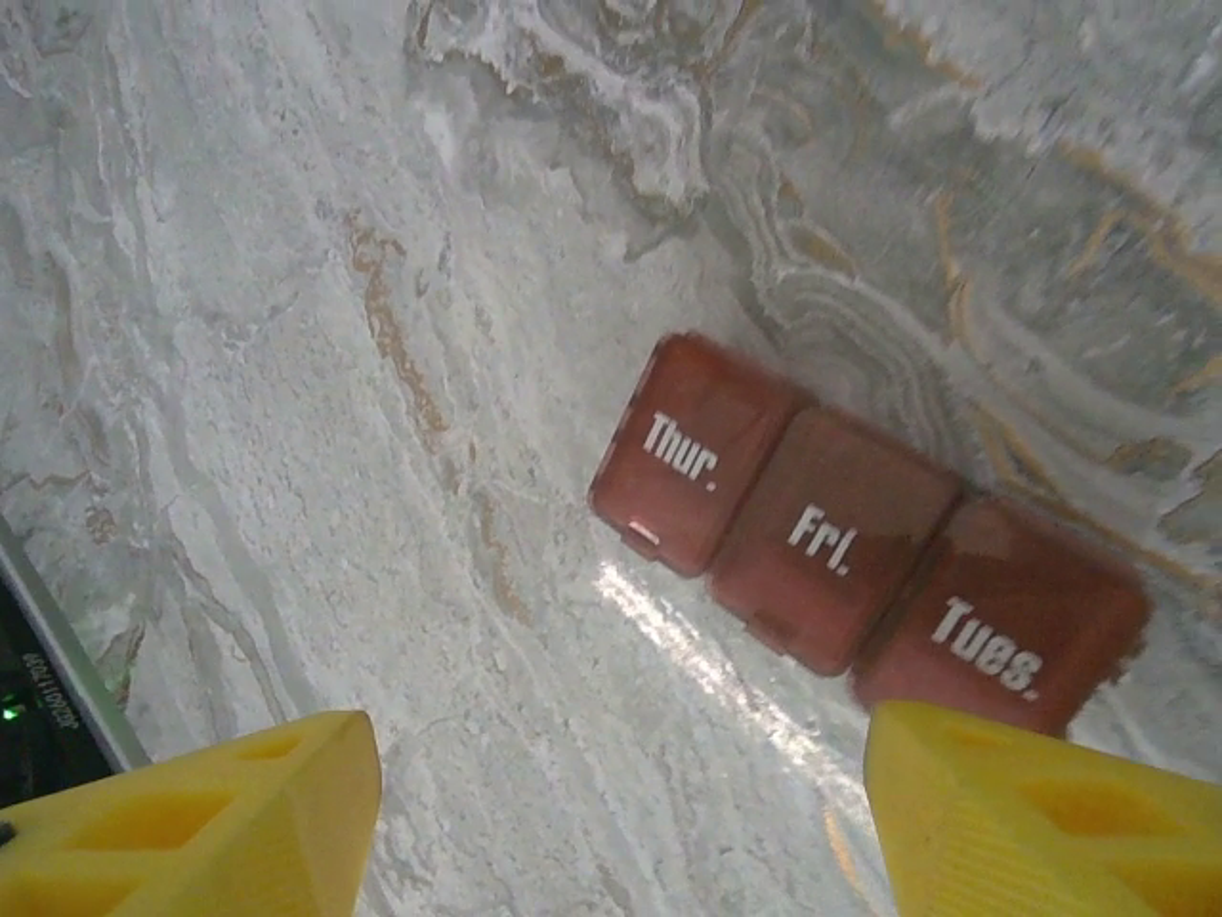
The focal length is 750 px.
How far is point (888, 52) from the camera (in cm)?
13.4
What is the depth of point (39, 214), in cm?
31.2
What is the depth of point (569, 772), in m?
0.18
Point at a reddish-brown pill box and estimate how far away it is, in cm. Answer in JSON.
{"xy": [1024, 619], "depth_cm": 10.6}
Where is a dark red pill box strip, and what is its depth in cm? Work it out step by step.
Pixel: (854, 554)
Edges: (618, 430), (1095, 687)
Apparent span = √((1095 − 618)² + (687 − 430)²) = 542 px
Physical span ≈ 8.4 cm
Depth = focal length × physical span / apparent span = 750 × 8.4 / 542 = 11.6 cm
